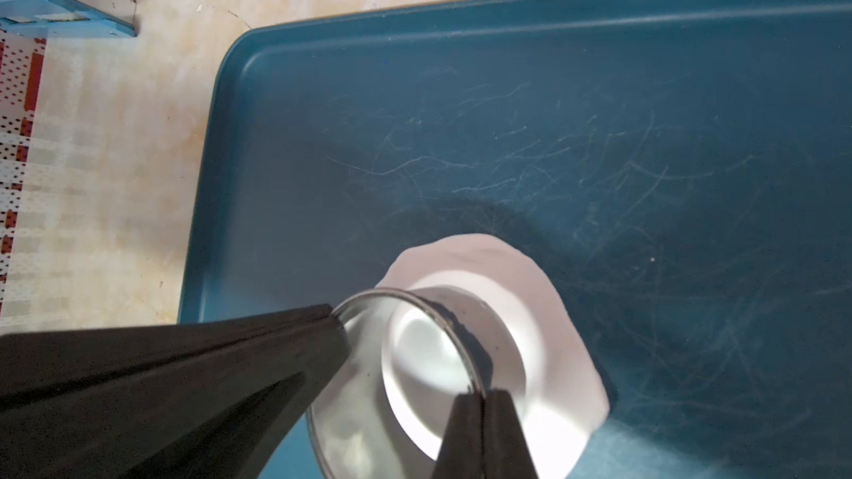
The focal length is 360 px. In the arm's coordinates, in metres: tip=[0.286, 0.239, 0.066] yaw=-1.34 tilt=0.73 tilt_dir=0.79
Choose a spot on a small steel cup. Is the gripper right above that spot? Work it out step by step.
Small steel cup: pixel (347, 428)
Spot straight below the gripper: (526, 380)
Offset right in the picture ≈ -0.058 m
Offset up in the picture ≈ -0.016 m
Picture right, in the arm's axes = (cos(yaw), sin(yaw)) = (cos(-1.34), sin(-1.34)) = (0.229, -0.973)
Picture up, in the arm's axes = (-sin(yaw), cos(yaw)) = (0.973, 0.229)
Move = offset right × picture right + offset up × picture up = -0.058 × (0.229, -0.973) + (-0.016) × (0.973, 0.229) = (-0.029, 0.053) m
New position = tip + move = (0.286, 0.239) + (-0.029, 0.053) = (0.257, 0.292) m
Distance to move = √((-0.029)² + 0.053²) = 0.060 m
Lined up (within 0.02 m)? 0.060 ≥ 0.02, so no
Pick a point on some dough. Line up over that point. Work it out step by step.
Dough: pixel (490, 263)
Spot straight below the gripper: (526, 380)
Offset right in the picture ≈ -0.017 m
Offset up in the picture ≈ 0.039 m
Picture right, in the arm's axes = (cos(yaw), sin(yaw)) = (cos(-1.34), sin(-1.34)) = (0.229, -0.973)
Picture up, in the arm's axes = (-sin(yaw), cos(yaw)) = (0.973, 0.229)
Move = offset right × picture right + offset up × picture up = -0.017 × (0.229, -0.973) + 0.039 × (0.973, 0.229) = (0.034, 0.025) m
New position = tip + move = (0.286, 0.239) + (0.034, 0.025) = (0.320, 0.264) m
Distance to move = √(0.034² + 0.025²) = 0.042 m
Lined up before moving (within 0.02 m)? 0.042 ≥ 0.02, so no
